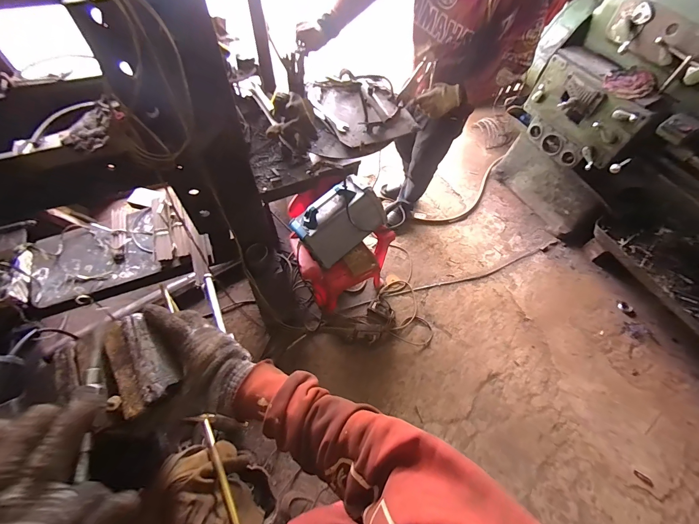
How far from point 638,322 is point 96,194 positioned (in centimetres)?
222.2

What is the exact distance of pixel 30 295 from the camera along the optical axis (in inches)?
39.87

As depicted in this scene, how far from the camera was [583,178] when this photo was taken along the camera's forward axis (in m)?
1.574

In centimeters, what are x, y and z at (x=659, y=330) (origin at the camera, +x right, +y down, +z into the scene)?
(145.4, 32.0, 151.0)

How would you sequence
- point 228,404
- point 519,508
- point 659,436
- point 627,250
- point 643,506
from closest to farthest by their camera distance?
point 519,508 → point 228,404 → point 643,506 → point 659,436 → point 627,250

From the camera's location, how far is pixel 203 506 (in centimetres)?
49.3

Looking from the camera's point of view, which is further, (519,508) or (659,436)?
(659,436)

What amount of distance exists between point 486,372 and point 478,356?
0.073m

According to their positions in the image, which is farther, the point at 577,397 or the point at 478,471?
the point at 577,397

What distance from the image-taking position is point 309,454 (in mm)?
378

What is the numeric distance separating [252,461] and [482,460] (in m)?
0.858

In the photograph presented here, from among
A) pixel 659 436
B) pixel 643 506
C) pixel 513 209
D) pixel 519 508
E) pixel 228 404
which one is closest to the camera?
pixel 519 508

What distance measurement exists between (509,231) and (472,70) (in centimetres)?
99.5

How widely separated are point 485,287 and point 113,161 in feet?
5.168

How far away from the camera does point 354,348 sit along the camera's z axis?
1.411 metres

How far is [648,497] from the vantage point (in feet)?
3.808

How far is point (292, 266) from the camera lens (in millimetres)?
1429

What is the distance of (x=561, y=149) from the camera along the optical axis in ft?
5.106

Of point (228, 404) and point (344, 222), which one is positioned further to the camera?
point (344, 222)

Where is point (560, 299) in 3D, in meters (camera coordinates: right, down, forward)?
(1.035, 0.183, 1.577)

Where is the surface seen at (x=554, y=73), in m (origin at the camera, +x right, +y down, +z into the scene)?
(0.933, -0.860, 1.465)

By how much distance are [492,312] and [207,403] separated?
145.4 cm

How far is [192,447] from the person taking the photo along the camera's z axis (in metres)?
0.573
